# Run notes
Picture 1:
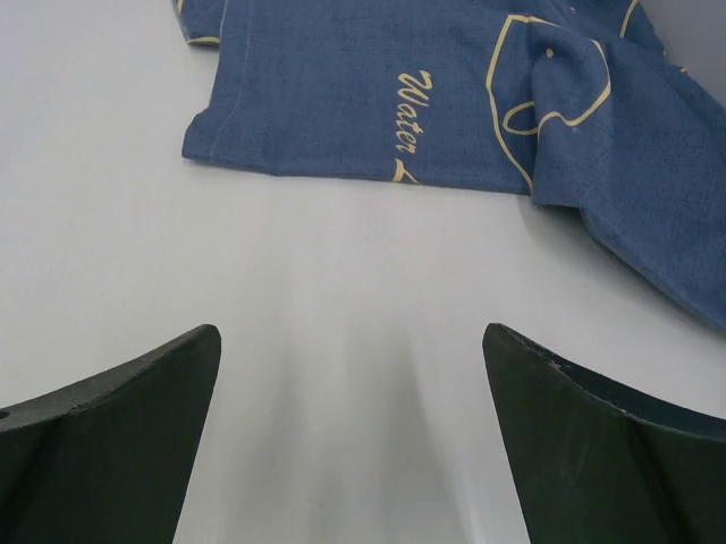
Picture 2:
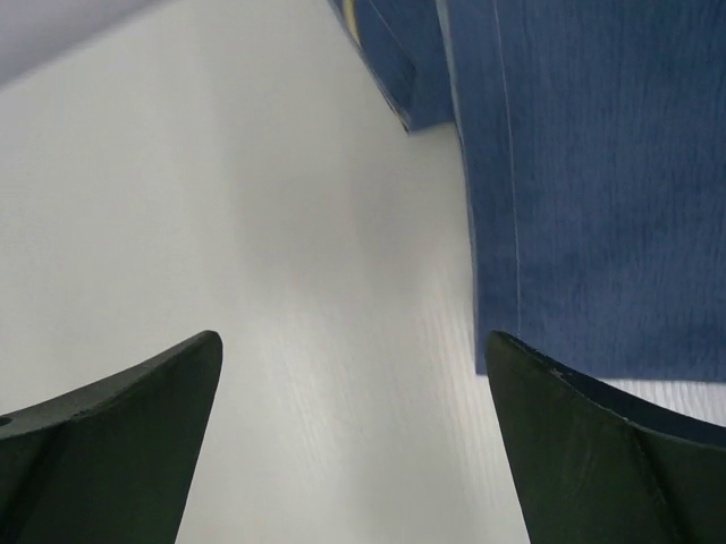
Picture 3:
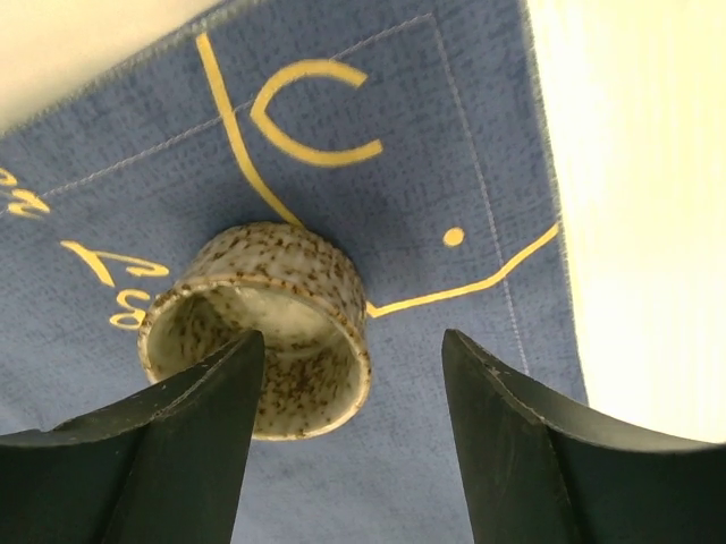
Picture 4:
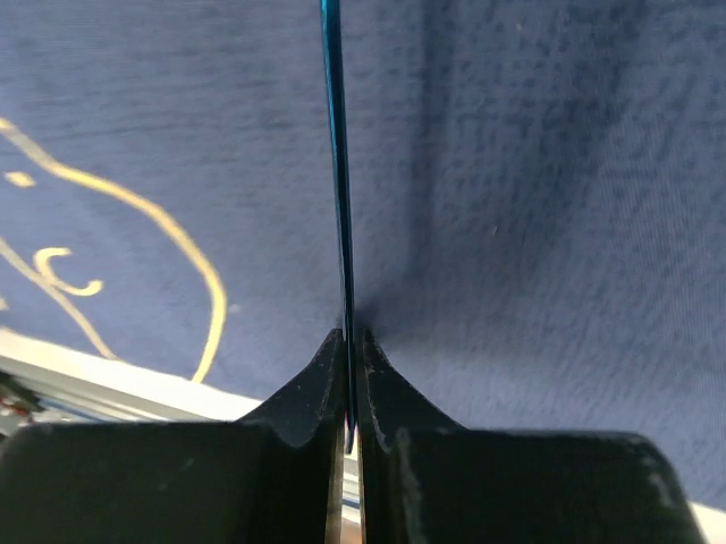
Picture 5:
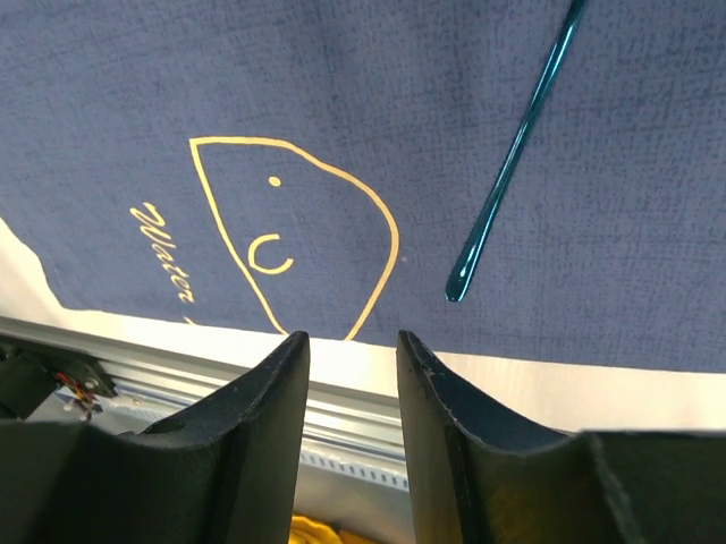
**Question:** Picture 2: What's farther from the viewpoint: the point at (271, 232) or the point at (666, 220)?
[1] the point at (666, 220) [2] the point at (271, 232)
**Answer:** 2

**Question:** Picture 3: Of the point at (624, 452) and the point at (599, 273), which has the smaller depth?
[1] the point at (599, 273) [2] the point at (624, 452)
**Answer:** 2

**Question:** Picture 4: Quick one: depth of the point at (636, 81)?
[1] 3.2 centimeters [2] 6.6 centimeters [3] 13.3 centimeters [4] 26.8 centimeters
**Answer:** 2

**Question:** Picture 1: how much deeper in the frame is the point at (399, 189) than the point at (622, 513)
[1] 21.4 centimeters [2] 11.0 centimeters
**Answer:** 1

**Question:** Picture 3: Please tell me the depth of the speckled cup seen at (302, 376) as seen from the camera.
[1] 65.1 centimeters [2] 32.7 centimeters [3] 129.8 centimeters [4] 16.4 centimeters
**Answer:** 4

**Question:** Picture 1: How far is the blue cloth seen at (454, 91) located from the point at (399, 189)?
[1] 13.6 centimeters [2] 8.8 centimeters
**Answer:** 2

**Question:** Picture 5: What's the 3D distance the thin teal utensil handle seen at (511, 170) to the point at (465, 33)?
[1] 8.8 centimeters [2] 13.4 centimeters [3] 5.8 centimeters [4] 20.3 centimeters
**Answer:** 3

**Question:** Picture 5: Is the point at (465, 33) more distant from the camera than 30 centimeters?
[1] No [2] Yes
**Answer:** 1

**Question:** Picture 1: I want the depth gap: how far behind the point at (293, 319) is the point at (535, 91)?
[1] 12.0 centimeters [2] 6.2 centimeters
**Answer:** 2

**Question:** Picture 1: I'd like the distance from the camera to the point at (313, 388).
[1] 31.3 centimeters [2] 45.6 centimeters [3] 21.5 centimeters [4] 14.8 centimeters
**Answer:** 3

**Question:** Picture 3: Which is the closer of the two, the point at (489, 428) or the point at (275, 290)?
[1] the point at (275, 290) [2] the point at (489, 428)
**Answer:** 2

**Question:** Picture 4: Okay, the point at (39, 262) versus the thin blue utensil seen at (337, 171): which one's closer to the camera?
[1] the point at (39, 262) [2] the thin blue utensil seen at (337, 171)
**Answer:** 2

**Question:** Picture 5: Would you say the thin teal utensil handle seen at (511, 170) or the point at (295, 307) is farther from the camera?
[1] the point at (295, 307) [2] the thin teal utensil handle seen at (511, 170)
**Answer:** 1

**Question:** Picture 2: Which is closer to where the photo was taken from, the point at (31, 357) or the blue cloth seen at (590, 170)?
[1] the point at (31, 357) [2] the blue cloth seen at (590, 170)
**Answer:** 2

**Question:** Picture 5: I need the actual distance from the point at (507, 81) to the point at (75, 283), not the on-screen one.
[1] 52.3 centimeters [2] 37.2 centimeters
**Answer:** 2

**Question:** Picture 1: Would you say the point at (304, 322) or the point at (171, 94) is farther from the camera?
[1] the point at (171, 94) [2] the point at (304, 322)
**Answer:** 1

